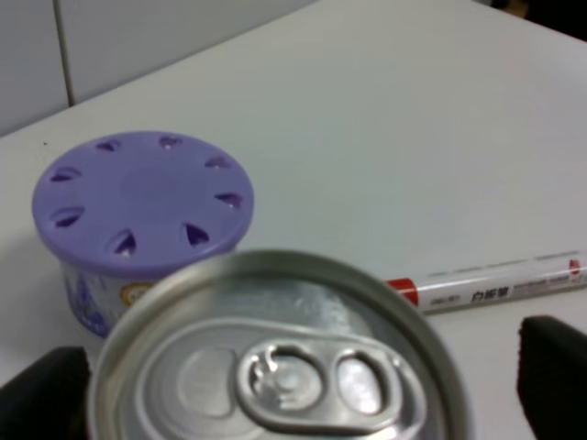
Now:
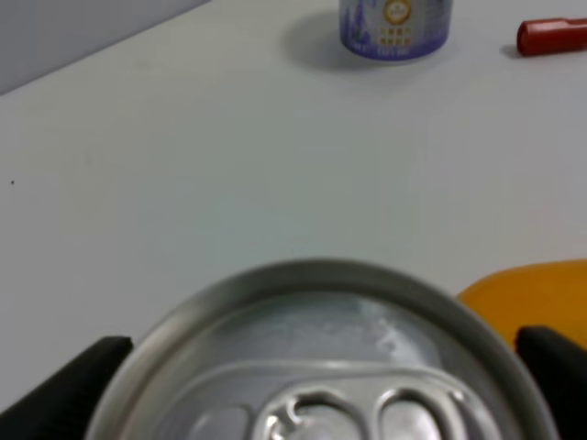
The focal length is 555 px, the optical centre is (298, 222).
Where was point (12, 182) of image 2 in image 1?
out of view
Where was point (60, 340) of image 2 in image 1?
out of view
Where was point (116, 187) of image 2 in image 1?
out of view
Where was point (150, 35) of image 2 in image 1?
out of view
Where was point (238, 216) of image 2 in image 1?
out of view
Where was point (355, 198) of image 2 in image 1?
out of view
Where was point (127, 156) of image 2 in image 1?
out of view
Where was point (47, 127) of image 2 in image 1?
out of view
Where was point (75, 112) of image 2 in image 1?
out of view
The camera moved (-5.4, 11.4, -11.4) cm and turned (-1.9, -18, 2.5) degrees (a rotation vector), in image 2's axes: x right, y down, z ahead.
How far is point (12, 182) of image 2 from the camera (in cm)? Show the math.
In image 1: out of view, so can't triangulate
Depth by eye ~ 30.4 cm
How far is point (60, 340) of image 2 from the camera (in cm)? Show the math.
In image 1: out of view, so can't triangulate
Depth by eye ~ 22.9 cm
